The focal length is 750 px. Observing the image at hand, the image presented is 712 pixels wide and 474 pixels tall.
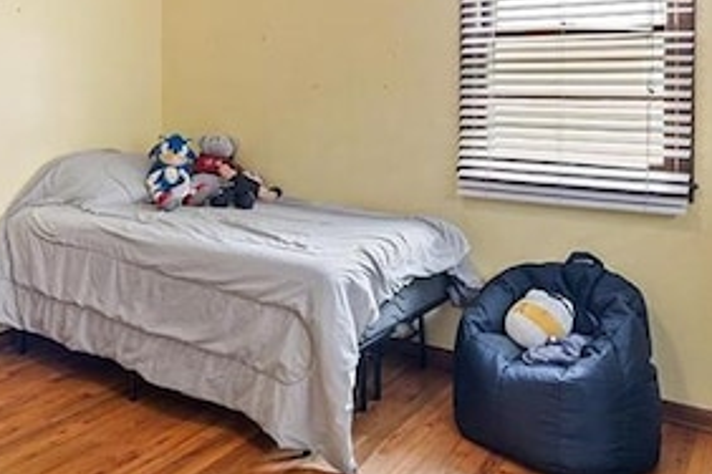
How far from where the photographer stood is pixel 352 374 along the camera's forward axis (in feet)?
8.18

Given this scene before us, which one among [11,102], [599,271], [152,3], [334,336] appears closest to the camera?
[334,336]

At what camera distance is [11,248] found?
344cm

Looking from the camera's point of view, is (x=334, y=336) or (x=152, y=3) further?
(x=152, y=3)

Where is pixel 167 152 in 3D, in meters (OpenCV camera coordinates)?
(-0.93, -0.42, 3.63)

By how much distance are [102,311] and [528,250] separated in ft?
5.84

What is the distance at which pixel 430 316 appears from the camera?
11.4ft

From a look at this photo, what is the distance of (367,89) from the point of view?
3.50 metres

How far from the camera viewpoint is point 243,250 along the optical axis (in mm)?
2716

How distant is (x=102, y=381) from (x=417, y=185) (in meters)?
1.63

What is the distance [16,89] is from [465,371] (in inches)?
96.4

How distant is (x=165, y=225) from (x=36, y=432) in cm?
90

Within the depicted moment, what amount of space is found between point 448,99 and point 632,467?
1.60 metres

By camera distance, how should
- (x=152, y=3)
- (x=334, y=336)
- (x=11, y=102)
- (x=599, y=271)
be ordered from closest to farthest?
1. (x=334, y=336)
2. (x=599, y=271)
3. (x=11, y=102)
4. (x=152, y=3)

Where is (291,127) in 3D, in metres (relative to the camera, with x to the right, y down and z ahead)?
(-0.33, -0.57, 3.77)

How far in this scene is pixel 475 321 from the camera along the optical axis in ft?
9.41

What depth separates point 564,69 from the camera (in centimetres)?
299

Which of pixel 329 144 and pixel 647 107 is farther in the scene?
pixel 329 144

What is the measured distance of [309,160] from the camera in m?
3.73

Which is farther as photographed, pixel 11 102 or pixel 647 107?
pixel 11 102

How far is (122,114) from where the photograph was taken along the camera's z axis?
4039 mm

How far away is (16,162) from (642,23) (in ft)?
9.36

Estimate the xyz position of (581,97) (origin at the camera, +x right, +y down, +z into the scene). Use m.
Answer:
(0.89, -0.56, 2.97)
